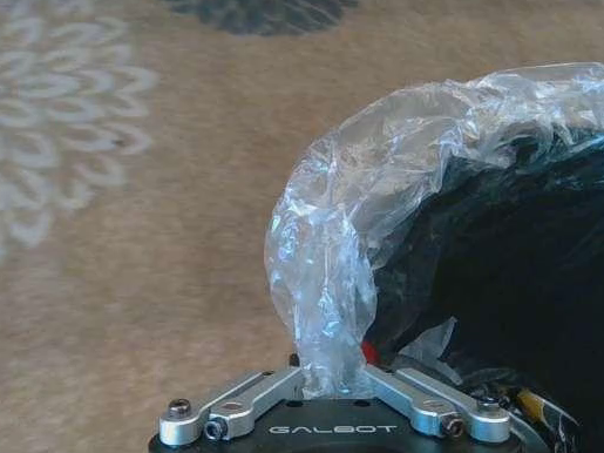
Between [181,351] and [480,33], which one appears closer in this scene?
[181,351]

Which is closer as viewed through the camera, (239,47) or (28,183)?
(28,183)

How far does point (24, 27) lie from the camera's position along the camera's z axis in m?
0.570

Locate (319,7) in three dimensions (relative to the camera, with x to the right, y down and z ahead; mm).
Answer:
(26, -326, 707)

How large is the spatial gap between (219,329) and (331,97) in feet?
1.127

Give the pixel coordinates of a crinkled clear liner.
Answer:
(433, 143)

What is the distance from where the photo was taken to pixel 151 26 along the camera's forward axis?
0.616 meters

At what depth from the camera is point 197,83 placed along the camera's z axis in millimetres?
581

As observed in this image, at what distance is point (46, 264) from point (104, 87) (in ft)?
0.766

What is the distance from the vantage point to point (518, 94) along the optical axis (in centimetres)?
18.8

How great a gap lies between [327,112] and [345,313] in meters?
0.480

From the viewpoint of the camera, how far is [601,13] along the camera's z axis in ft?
2.836

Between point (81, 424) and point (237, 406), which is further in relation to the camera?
point (81, 424)

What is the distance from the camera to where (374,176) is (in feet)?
0.552

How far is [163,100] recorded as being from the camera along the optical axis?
0.557 metres

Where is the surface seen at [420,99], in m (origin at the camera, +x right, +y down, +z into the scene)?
(0.047, -0.050, 0.188)

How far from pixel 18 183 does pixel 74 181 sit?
0.053 m

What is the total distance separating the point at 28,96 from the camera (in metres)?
0.520
